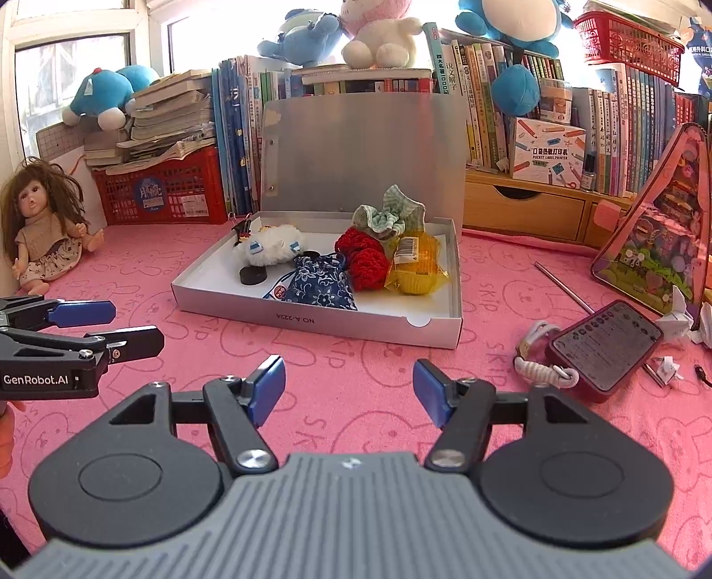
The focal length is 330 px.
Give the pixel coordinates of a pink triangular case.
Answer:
[663, 241]

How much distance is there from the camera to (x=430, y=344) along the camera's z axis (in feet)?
0.920

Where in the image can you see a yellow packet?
[414,265]

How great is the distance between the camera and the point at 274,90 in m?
0.468

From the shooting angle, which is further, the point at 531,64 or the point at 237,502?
the point at 531,64

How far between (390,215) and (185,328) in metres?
0.257

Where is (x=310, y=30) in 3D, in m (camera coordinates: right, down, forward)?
(-0.071, -0.421, 0.431)

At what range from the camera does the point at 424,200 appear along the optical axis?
457 millimetres

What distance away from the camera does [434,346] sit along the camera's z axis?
282 mm

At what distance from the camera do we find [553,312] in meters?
0.315

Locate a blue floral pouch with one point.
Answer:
(321, 287)

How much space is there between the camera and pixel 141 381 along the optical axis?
249mm

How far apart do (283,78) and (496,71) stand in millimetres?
345

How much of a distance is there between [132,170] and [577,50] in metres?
0.831

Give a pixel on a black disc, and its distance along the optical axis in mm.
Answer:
(252, 276), 377 mm

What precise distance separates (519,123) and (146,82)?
75.1 cm

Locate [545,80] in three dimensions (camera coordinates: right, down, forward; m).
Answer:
(0.291, -0.306, 0.367)

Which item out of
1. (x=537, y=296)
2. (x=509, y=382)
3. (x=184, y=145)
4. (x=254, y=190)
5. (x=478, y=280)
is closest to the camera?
(x=509, y=382)

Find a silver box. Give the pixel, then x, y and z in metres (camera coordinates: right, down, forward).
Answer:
(312, 319), at (-0.037, 0.032, 0.293)

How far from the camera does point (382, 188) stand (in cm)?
47.3

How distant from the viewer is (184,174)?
53.3 cm

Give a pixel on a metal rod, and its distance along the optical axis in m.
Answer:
(563, 286), 0.349 m

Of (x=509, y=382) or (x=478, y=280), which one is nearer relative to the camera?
(x=509, y=382)
